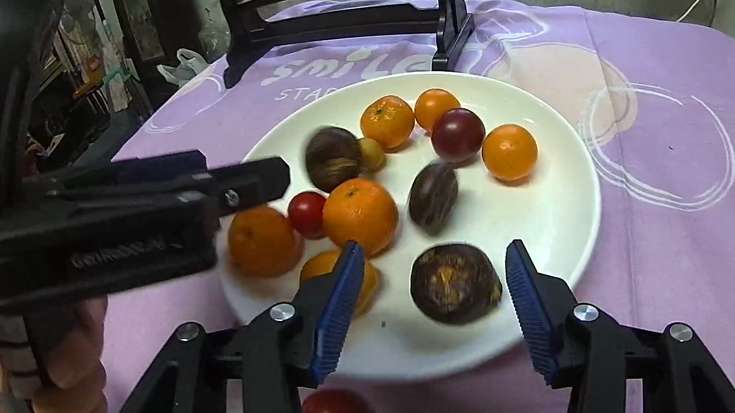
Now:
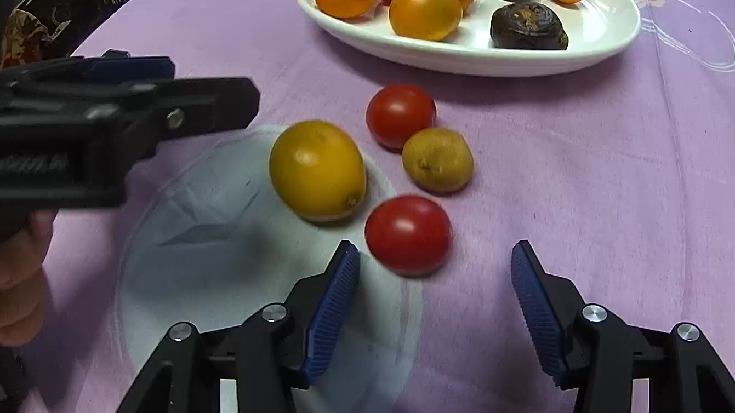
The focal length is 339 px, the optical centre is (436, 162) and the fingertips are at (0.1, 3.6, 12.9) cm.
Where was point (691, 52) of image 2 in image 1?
[671, 195]
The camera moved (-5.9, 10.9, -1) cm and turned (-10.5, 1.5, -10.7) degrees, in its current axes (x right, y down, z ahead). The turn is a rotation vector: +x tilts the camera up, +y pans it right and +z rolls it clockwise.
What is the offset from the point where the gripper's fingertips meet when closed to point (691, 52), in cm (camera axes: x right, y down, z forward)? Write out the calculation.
Same point in image 1: (671, 195)
Lens distortion: too large to triangulate
Depth ≈ 21.5 cm
Right of the camera ≈ 21.7 cm
Down from the camera ≈ -9.3 cm
From the fingertips = (right, down, depth) - fingertips = (21.7, -9.3, 21.5) - (0.1, 3.6, 12.9) = (21.6, -12.9, 8.6) cm
If I closed now, would that point be between the fingertips? no
